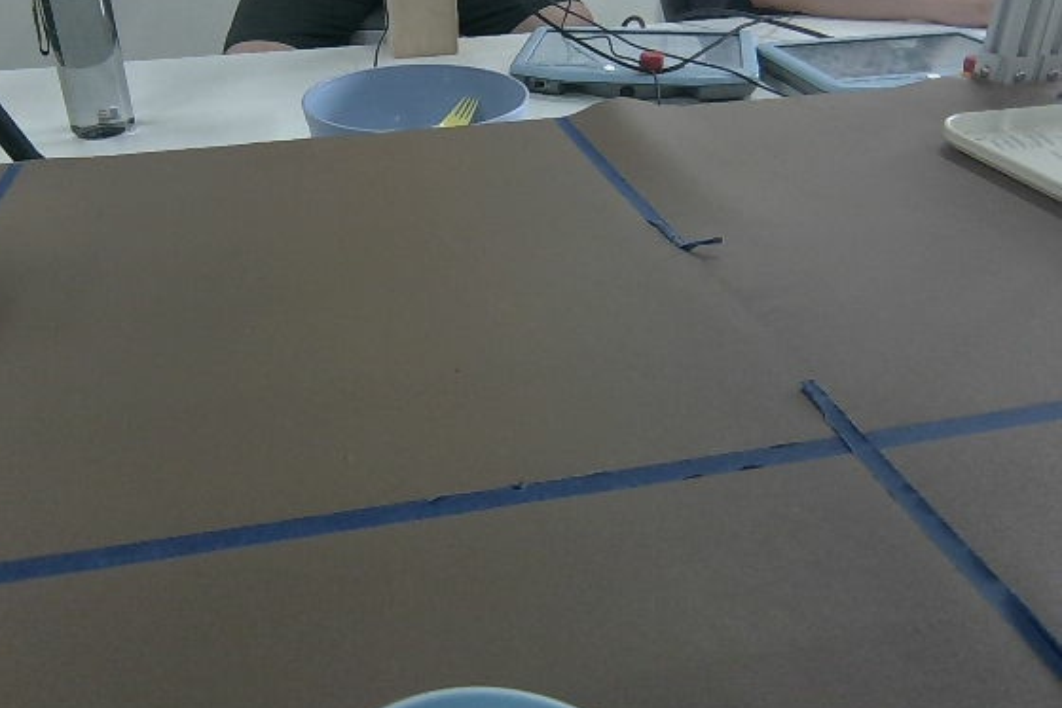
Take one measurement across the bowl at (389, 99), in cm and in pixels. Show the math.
Real size ~ 19.5 cm
Edges: (303, 106), (524, 87)
Size in pixels = sqrt((524 - 303)**2 + (106 - 87)**2) = 222 px
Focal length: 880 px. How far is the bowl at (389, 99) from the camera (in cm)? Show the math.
Depth = focal length * real size / size in pixels = 880 * 19.5 / 222 = 77.3 cm
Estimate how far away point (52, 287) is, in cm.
46.6
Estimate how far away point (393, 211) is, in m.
0.541
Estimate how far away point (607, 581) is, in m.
0.286
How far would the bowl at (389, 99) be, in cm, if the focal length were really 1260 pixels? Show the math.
Depth = focal length * real size / size in pixels = 1260 * 19.5 / 222 = 110.7 cm
